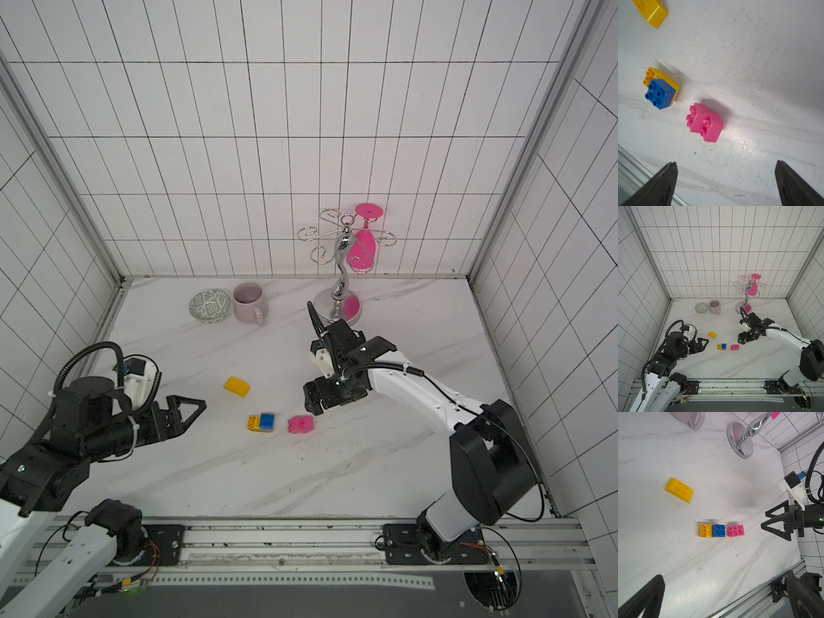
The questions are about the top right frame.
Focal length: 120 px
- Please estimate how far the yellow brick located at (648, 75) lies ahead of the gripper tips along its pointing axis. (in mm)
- 128 millimeters.
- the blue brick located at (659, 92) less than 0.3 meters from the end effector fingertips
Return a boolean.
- True
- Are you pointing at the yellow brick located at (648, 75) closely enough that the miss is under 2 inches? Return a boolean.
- False
